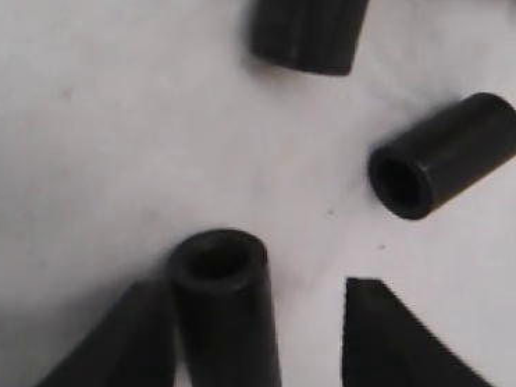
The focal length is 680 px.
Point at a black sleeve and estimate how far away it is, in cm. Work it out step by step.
Position in the image: (224, 326)
Edge pixels: (180, 335), (275, 320)
Size in pixels = √((275 - 180)² + (335 - 320)²) = 96 px
Physical size ≈ 1.7 cm
Depth = focal length · physical size / size in pixels = 680 · 1.7 / 96 = 12.0 cm
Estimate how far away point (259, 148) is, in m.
0.132
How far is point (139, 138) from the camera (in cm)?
11.4
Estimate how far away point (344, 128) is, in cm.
14.6
